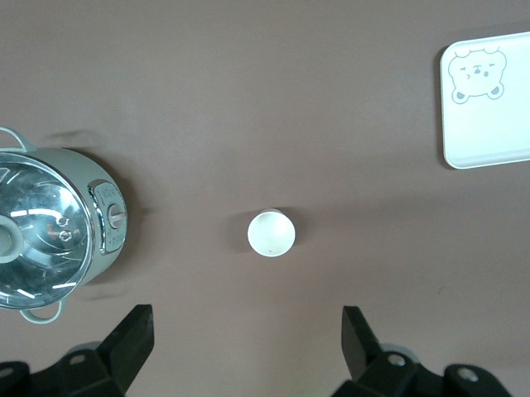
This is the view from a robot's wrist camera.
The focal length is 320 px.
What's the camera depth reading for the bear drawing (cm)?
The scene depth at the bear drawing is 56.5 centimeters.

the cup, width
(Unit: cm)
In reality, the cup is 7.7 centimeters wide.

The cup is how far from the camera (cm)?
Relative to the camera, the cup sits at a depth of 53.3 centimeters.

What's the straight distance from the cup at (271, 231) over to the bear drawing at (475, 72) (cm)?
distance from the cup at (271, 231) to the bear drawing at (475, 72) is roughly 45.9 centimeters

